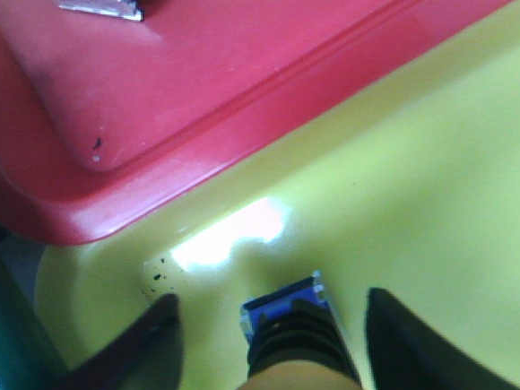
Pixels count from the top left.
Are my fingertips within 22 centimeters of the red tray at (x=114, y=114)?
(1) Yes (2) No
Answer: 1
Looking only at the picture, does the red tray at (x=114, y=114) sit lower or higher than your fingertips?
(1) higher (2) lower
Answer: 1
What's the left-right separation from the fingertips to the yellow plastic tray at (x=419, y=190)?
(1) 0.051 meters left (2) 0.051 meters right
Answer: 2
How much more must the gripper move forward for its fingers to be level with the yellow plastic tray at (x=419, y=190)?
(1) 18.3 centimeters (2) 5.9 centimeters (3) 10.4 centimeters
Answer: 2
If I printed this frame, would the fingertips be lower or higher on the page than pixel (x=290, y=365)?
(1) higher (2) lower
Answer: 1
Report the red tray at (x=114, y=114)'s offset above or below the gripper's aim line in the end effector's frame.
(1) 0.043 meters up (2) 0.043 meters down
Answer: 1
